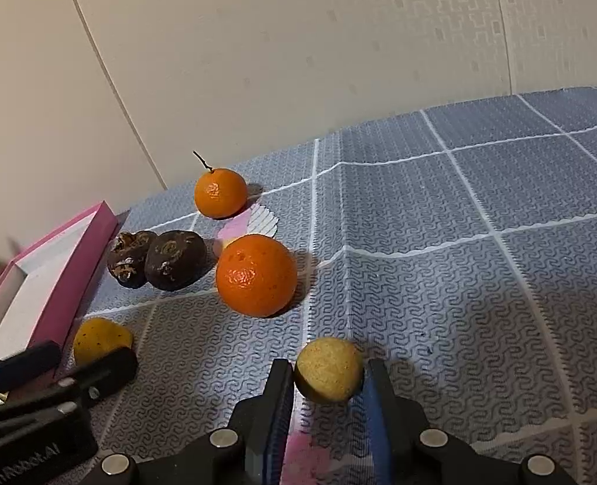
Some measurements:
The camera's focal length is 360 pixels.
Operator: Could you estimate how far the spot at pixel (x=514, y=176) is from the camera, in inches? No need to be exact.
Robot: Roughly 8 in from the viewpoint.
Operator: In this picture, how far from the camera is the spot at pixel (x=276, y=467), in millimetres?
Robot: Its depth is about 75 mm.
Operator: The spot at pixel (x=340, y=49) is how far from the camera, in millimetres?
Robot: Looks like 294 mm.
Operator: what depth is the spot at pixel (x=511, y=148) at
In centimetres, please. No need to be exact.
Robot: 22 cm.
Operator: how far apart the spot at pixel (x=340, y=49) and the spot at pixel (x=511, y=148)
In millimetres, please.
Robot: It's about 172 mm.
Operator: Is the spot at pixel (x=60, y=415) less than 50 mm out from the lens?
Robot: No.
